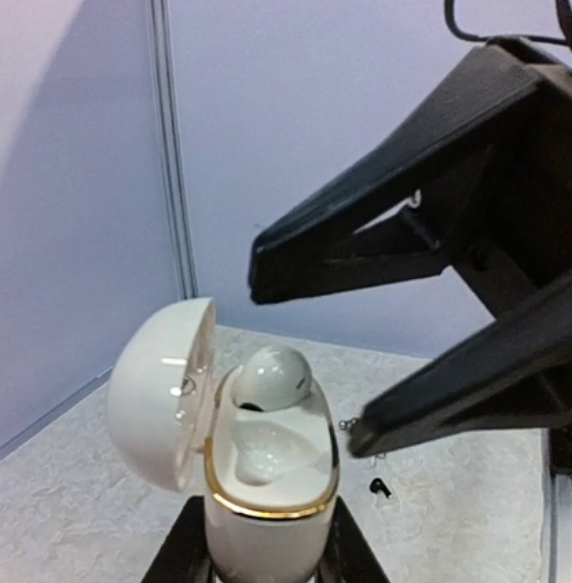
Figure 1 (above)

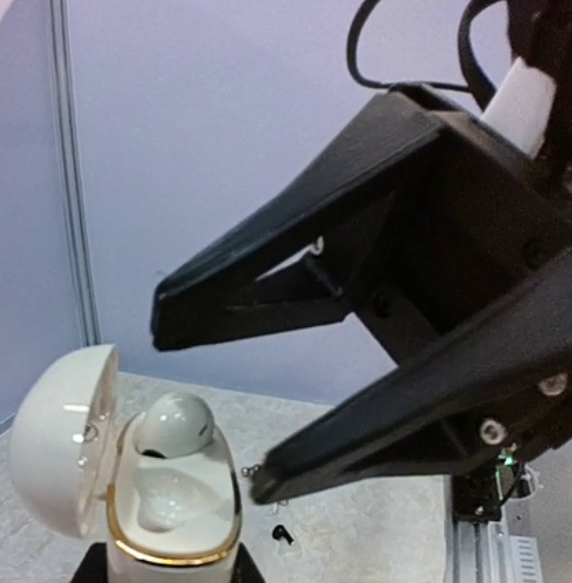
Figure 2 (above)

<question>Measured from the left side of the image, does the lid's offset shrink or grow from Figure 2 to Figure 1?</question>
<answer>grow</answer>
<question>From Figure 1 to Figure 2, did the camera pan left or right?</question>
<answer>right</answer>
